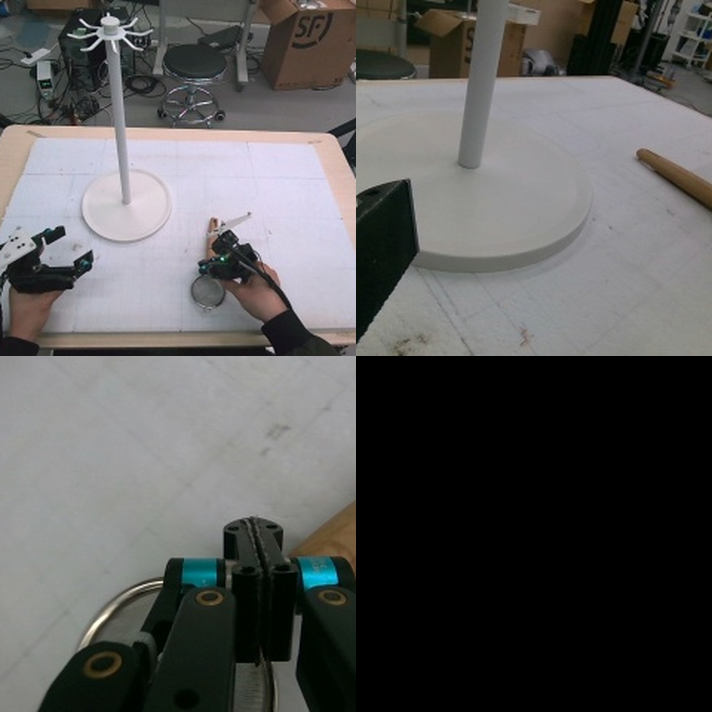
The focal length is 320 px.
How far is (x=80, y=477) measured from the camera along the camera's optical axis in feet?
0.495

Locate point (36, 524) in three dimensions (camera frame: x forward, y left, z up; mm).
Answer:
(153, 63, 4)

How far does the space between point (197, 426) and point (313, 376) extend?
51 mm

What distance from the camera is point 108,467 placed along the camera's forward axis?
0.147 metres

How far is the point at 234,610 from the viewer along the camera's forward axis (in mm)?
65

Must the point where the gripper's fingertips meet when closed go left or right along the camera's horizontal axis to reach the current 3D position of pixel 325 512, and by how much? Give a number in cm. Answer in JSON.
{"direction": "right", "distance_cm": 3.1}

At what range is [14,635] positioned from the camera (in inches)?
5.65

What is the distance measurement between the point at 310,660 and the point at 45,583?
0.115m

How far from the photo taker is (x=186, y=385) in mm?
143

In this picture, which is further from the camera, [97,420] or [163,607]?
[97,420]

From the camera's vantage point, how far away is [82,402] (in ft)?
0.529

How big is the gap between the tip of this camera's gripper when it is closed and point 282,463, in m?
0.039

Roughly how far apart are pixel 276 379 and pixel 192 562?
92 mm

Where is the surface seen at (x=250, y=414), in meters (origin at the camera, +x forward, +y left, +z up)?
(0.129, -0.030, 0.049)

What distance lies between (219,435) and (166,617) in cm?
8.6

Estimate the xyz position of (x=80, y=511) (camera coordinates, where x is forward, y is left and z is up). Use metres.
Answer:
(0.147, 0.042, 0.010)

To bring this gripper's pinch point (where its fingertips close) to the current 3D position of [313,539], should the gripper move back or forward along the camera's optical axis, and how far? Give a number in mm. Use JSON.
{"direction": "back", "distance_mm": 23}

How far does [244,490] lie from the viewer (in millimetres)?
123

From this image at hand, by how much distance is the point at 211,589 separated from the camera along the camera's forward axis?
0.073 metres

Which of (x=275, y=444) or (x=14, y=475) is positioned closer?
(x=275, y=444)

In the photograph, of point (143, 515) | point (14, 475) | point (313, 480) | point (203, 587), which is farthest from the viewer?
point (14, 475)

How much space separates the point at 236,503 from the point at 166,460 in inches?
1.43

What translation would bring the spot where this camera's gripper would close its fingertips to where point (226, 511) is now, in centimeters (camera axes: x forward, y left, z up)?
(1.3, 0.3, 1.5)

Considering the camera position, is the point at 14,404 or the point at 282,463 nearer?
the point at 282,463

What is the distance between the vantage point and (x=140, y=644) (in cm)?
6.5

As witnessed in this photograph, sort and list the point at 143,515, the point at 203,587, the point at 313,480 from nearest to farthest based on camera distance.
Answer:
the point at 203,587
the point at 313,480
the point at 143,515

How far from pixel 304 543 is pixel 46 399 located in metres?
0.147
